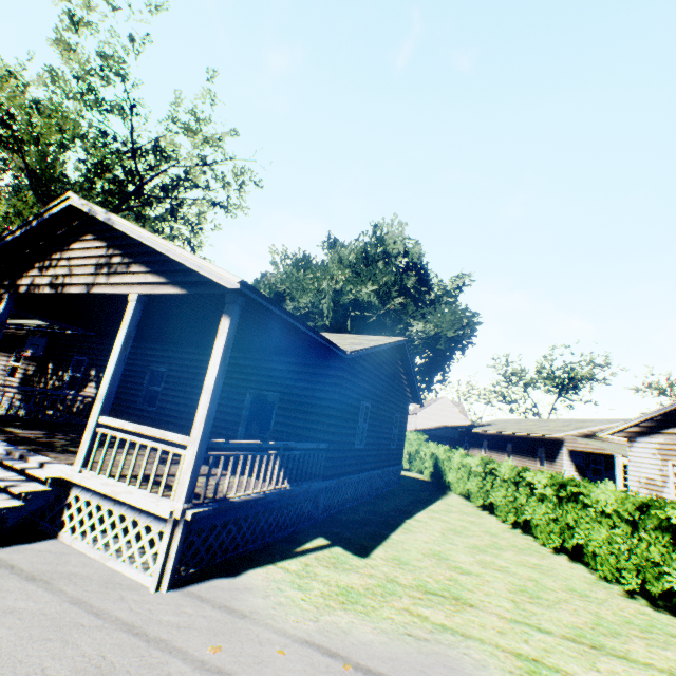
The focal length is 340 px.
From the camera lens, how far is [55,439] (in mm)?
8930

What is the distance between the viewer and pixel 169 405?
12281 millimetres

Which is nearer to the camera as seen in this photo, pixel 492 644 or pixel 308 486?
pixel 492 644

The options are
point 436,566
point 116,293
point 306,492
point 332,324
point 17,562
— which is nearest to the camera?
point 17,562

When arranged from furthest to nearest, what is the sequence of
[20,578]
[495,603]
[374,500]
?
[374,500]
[495,603]
[20,578]

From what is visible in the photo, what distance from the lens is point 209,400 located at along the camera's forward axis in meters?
5.32

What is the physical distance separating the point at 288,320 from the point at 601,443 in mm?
28125

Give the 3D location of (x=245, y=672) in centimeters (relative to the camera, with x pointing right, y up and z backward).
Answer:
(-98, -355, -359)

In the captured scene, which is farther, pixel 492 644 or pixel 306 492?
pixel 306 492

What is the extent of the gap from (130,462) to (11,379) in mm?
14345

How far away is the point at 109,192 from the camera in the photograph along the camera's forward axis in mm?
22234

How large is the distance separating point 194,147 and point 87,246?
20469mm

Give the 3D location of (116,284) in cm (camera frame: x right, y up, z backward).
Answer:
(-467, 113, -714)

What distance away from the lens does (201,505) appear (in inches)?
211

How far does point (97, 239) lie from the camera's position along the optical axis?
7941mm

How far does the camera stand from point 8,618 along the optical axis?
377 centimetres

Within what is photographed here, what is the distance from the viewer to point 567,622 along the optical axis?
5.98 meters

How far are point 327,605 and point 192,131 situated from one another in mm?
25533

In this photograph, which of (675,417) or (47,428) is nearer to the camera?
(47,428)

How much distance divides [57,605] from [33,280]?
777 cm

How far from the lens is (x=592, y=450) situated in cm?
2264

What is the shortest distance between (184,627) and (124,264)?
657 centimetres

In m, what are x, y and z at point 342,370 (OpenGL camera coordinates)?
(0.14, -0.96, -10.08)
